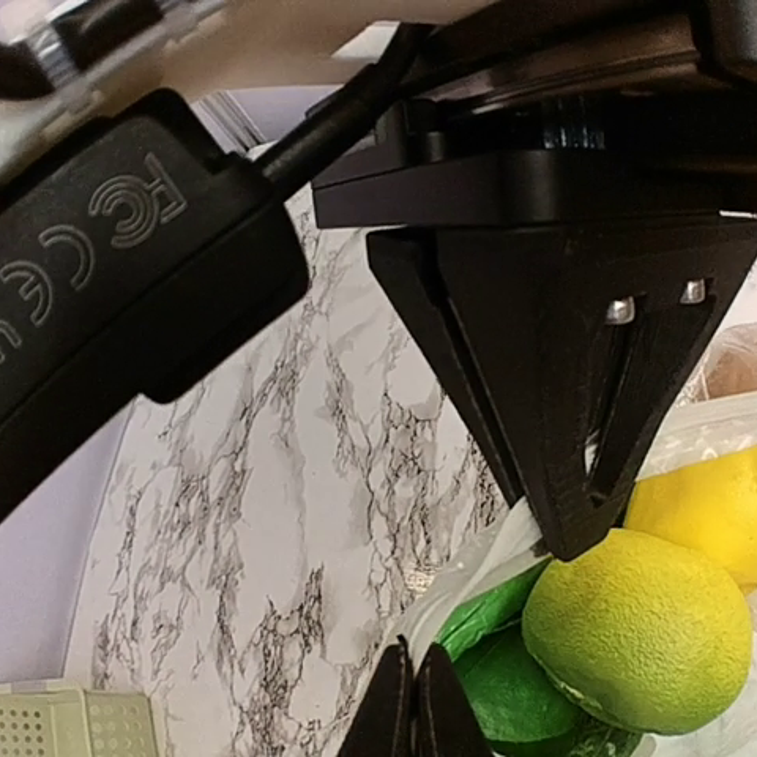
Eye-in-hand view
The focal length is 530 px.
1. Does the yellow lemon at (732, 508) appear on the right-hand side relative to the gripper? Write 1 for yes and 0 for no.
1
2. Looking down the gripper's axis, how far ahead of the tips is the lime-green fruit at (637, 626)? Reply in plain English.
Approximately 0.023m.
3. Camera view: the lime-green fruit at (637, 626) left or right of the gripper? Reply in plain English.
right
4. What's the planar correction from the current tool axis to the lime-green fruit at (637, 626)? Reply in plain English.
The gripper should go 0.059m to the right and 0.021m down.
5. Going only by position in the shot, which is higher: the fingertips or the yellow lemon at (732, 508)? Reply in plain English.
The yellow lemon at (732, 508) is higher in the shot.
